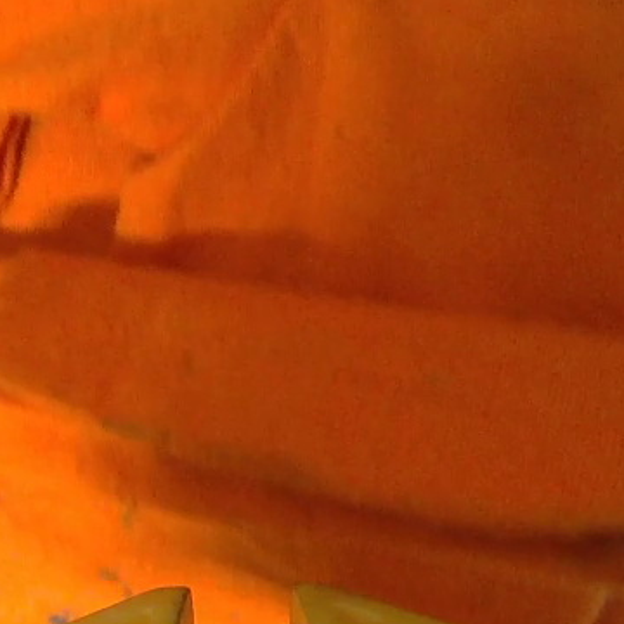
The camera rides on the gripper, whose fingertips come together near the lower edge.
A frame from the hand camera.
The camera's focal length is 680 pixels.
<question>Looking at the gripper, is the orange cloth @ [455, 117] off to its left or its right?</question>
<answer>right</answer>
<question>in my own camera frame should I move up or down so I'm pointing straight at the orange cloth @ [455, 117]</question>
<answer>up</answer>
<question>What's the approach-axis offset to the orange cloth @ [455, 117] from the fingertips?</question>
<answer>1.9 centimeters</answer>
